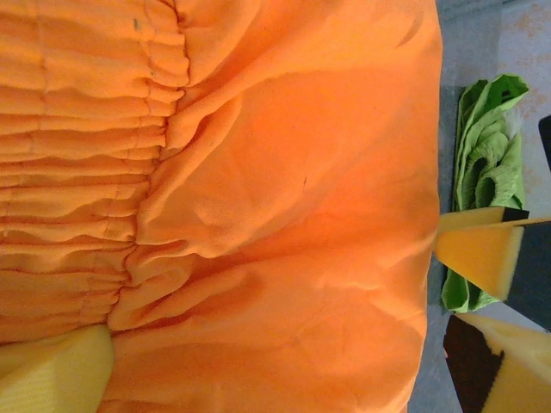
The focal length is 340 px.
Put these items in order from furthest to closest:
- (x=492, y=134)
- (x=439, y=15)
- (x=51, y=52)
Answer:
(x=492, y=134), (x=439, y=15), (x=51, y=52)

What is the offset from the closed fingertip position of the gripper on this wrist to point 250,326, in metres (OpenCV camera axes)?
(-0.009, 0.008, 0.027)

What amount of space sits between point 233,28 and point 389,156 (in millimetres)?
107

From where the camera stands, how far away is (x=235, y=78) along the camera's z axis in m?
0.109

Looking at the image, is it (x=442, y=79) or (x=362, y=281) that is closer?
(x=362, y=281)

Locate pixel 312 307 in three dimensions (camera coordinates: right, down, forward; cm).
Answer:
(1.6, 4.1, 13.7)

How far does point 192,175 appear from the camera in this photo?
0.346ft

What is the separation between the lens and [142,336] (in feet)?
0.341

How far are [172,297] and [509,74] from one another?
431 mm

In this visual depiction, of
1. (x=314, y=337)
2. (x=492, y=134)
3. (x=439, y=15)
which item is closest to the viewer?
(x=314, y=337)

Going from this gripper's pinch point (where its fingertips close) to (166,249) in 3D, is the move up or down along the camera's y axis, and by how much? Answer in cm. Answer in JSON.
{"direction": "up", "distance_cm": 2.2}

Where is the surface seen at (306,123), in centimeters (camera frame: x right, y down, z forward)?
(1.4, -3.3, 13.5)

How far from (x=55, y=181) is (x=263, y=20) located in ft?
0.263

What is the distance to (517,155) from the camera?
0.440 metres

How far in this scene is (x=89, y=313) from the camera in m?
0.093

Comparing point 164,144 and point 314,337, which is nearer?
point 164,144

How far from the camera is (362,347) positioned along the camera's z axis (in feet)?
0.517

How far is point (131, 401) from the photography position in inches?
3.87

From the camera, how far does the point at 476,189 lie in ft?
1.311

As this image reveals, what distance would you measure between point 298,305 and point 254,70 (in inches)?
3.45

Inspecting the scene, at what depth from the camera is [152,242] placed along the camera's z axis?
99 millimetres

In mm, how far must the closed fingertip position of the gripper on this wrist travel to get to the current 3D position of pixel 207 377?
35

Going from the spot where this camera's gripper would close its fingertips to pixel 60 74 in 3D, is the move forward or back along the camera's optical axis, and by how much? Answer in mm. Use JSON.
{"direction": "back", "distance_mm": 18}

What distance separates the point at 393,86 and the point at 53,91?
0.148 meters

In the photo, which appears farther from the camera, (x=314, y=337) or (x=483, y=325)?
(x=314, y=337)

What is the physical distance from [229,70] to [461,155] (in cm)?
37.3

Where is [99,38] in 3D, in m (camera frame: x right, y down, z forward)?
(-0.042, -0.041, 0.081)
